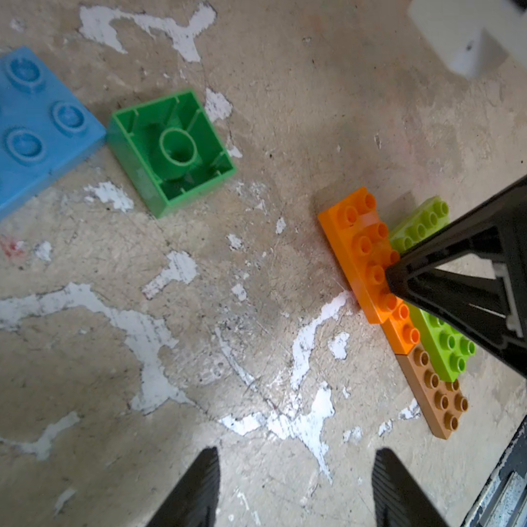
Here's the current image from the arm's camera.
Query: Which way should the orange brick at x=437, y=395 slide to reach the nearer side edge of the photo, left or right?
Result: right
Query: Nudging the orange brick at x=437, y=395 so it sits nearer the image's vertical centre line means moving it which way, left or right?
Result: left
